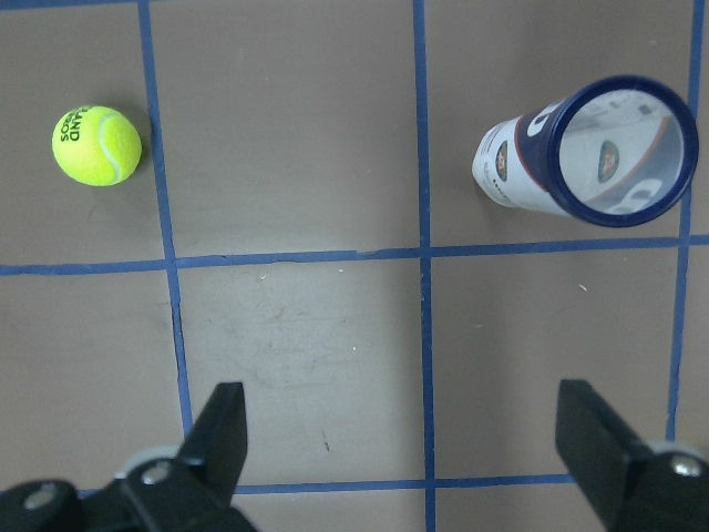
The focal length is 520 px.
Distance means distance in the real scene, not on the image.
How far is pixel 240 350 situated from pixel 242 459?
37.7 cm

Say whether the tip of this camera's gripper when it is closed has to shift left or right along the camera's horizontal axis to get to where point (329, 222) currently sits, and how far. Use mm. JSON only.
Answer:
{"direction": "left", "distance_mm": 43}

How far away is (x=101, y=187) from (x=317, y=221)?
0.202m

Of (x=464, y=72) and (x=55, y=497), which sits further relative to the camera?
(x=464, y=72)

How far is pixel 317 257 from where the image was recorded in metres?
0.488

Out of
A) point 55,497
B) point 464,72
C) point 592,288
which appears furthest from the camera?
point 592,288

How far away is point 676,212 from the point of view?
0.477m

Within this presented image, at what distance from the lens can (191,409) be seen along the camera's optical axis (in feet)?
1.692

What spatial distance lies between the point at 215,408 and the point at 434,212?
376 mm

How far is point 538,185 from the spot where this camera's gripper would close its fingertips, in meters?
0.192

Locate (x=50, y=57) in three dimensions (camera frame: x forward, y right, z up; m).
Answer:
(0.457, -0.278, 0.184)

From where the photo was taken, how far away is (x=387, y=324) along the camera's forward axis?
49.9cm

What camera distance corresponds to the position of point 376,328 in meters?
0.499

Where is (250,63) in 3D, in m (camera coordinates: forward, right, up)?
(0.457, -0.099, 0.177)

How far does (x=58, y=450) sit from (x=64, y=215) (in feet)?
0.791

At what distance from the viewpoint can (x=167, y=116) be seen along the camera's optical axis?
1.528 ft

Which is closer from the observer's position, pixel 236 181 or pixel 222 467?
pixel 222 467

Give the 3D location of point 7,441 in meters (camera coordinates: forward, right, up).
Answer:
(0.524, -0.362, -0.181)

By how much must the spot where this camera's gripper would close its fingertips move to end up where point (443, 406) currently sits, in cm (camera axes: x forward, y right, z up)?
(35.4, 6.8, -10.2)

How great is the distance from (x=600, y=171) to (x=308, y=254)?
266 millimetres

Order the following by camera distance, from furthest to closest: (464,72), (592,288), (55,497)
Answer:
1. (592,288)
2. (464,72)
3. (55,497)

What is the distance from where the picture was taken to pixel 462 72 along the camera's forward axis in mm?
457

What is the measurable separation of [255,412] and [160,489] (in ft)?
1.447

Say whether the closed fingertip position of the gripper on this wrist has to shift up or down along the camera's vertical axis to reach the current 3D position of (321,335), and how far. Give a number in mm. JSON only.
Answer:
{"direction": "down", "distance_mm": 30}

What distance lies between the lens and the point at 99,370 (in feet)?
1.671

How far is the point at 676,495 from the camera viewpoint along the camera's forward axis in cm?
9.0

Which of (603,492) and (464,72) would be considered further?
(464,72)
